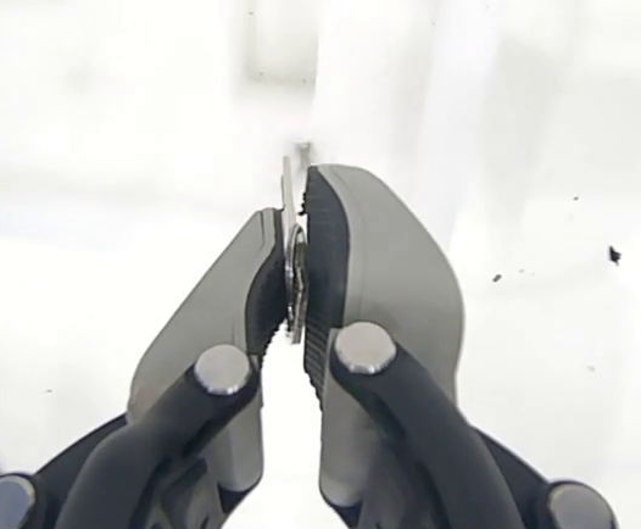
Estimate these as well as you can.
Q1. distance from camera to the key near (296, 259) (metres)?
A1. ~0.118 m.

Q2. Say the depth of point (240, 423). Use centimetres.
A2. ~8.4 cm.

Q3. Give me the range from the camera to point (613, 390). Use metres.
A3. ~0.254 m.

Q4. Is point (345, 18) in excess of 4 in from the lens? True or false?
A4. True.

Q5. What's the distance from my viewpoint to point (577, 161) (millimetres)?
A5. ~195 mm.

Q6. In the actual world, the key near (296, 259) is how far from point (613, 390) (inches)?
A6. ~7.8 in.

